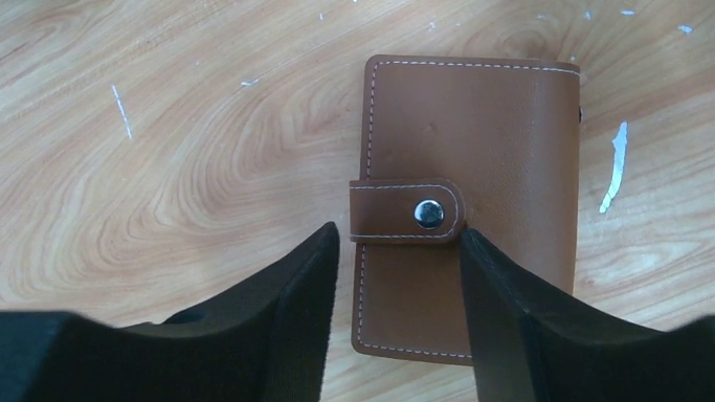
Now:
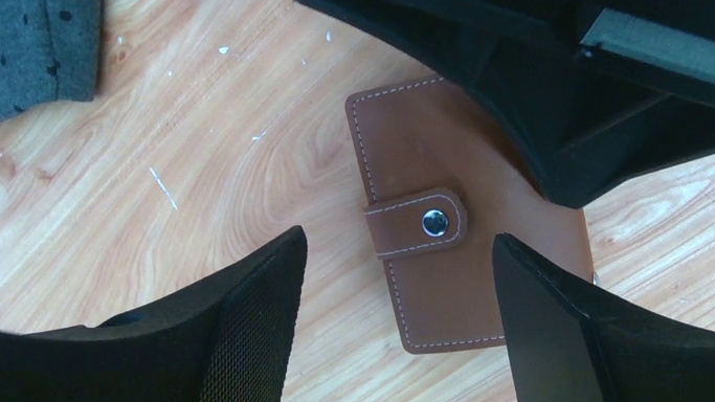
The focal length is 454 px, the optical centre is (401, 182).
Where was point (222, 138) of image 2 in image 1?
[207, 74]
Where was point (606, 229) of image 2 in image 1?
[589, 270]
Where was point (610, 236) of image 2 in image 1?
[592, 277]
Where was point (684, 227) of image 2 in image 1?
[665, 285]
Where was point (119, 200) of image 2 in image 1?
[65, 112]
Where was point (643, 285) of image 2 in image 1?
hidden
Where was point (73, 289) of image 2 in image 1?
out of view
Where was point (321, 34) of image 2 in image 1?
out of view
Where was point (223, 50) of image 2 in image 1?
out of view
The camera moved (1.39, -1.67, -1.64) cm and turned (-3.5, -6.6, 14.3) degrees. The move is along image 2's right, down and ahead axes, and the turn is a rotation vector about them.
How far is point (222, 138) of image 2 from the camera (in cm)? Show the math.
In image 1: (207, 74)
Lens distortion: small
With the camera's turn undone = (207, 74) rotated by (3.5, 6.6, -14.3) degrees = (241, 94)
Disparity in y = 94 − 138 = -44 px
Pixels from centre = 94 − 182 = -88 px
Depth = (focal length × move down − pixels from centre × move ahead) / disparity = (454 × (-1.67) − (-88) × (-1.64)) / (-44) = (-758.18 − 144.32) / (-44) = -902.5 / (-44) = 20.5 cm
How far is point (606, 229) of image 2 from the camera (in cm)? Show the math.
In image 1: (589, 270)
Lens distortion: small
With the camera's turn undone = (589, 270) rotated by (3.5, 6.6, -14.3) degrees = (665, 188)
Disparity in x = 665 − 606 = 59 px
Pixels from centre = 665 − 401 = 264 px
Depth = (focal length × move right − pixels from centre × move ahead) / disparity = (454 × 1.39 − 264 × (-1.64)) / 59 = (631.06 − (-432.96)) / 59 = 1064.02 / 59 = 18.0 cm
